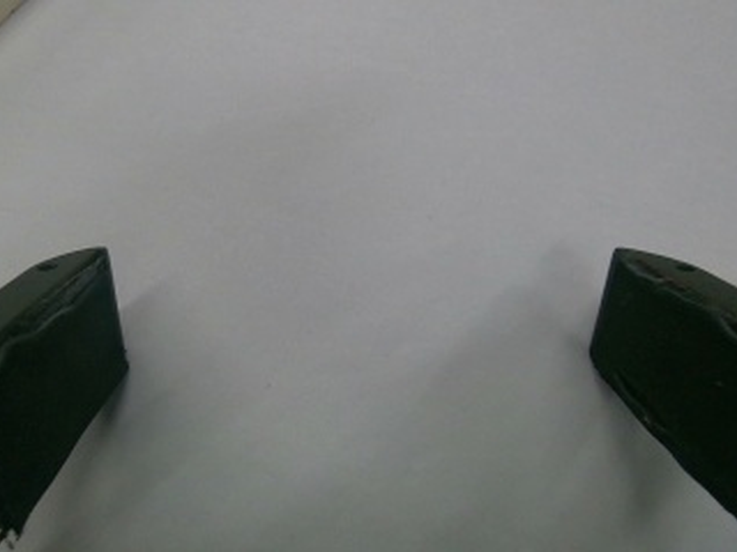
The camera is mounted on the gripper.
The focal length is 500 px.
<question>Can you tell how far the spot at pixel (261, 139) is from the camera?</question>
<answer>Approximately 4.5 in</answer>
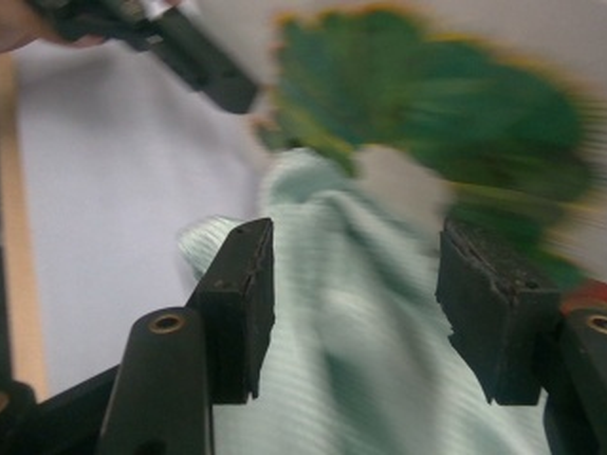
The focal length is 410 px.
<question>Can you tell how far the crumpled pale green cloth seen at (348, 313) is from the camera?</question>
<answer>Approximately 5.8 in</answer>
